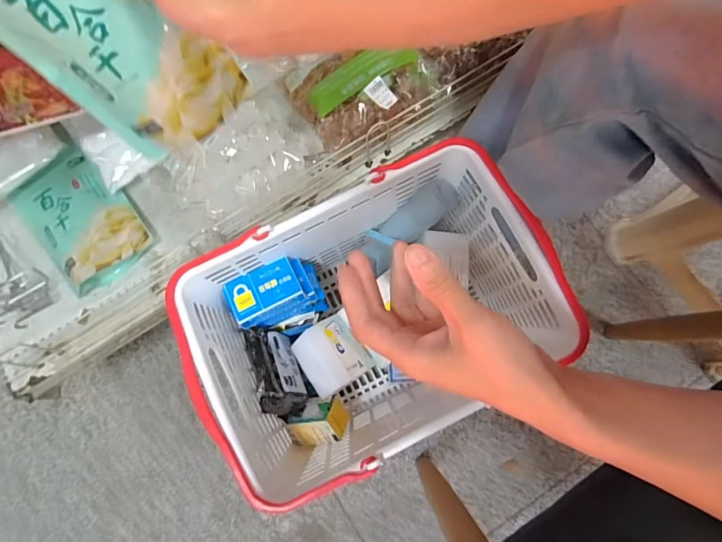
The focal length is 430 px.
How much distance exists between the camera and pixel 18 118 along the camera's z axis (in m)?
0.432

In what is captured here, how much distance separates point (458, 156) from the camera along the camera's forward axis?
0.557 m

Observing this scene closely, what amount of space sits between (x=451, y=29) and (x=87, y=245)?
0.512m

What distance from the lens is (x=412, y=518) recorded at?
680mm

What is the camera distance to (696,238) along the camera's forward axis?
1.894 ft

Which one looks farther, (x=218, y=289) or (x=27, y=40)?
(x=218, y=289)

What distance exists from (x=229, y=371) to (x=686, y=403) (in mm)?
476

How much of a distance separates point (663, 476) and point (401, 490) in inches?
20.11

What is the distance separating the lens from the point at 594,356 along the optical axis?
70.2 centimetres

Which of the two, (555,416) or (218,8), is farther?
(218,8)

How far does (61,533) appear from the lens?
0.680 meters

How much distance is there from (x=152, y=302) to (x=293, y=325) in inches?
7.70

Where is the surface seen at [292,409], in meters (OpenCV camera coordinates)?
(-0.096, 0.194, 0.595)

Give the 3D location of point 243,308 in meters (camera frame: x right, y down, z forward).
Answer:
(-0.158, 0.051, 0.575)

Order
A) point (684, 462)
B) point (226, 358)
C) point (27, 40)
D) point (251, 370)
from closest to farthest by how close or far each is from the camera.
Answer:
point (684, 462), point (27, 40), point (226, 358), point (251, 370)

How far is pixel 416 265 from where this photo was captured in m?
0.266

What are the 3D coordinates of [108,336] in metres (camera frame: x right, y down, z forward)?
(-0.333, 0.087, 0.564)

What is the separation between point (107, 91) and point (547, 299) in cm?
50.4

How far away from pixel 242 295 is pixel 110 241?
18.3cm

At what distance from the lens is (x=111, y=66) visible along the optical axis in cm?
34.0

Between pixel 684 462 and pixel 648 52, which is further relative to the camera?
pixel 648 52

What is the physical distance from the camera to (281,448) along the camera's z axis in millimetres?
587

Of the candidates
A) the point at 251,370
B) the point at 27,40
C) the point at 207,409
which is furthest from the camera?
the point at 251,370
